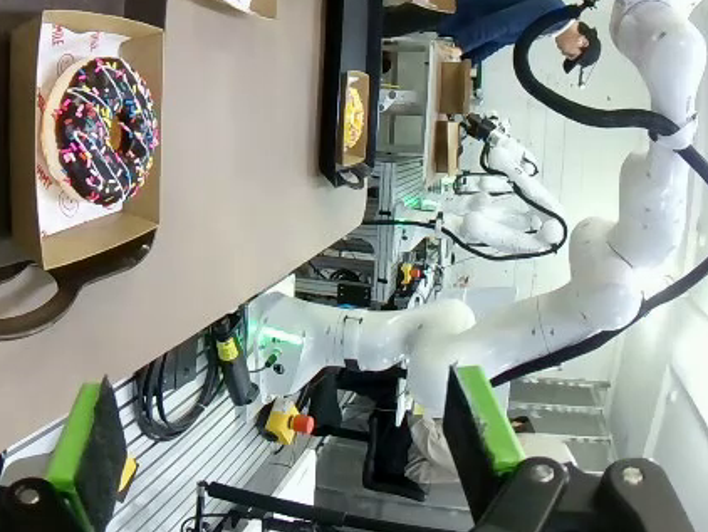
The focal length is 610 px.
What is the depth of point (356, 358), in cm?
106.8
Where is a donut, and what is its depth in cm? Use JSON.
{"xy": [99, 121], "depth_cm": 34.6}
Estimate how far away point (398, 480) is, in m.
3.15
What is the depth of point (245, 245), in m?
0.67
